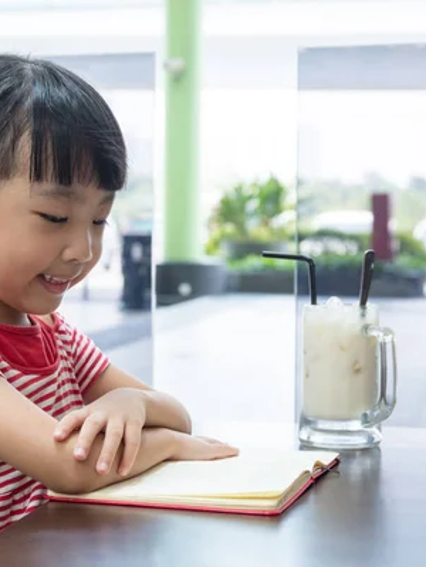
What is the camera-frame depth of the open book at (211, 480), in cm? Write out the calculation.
Edge pixels: (47, 493), (303, 493)
Real size across the view: about 21.1 cm
Size in pixels = 303 - 47 = 256 px
Focal length: about 1100 px
Depth = focal length * real size / size in pixels = 1100 * 21.1 / 256 = 90.7 cm
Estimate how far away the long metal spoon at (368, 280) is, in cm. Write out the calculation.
Edge pixels: (370, 249), (362, 312)
Real size across the view: about 6.7 cm
Size in pixels = sqrt((370 - 362)^2 + (312 - 249)^2) = 64 px
Depth = focal length * real size / size in pixels = 1100 * 6.7 / 64 = 115.2 cm
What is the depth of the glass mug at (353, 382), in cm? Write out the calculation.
Edge pixels: (335, 296), (332, 449)
Real size across the view: about 16.5 cm
Size in pixels = sqrt((335 - 332)^2 + (449 - 296)^2) = 153 px
Depth = focal length * real size / size in pixels = 1100 * 16.5 / 153 = 118.6 cm
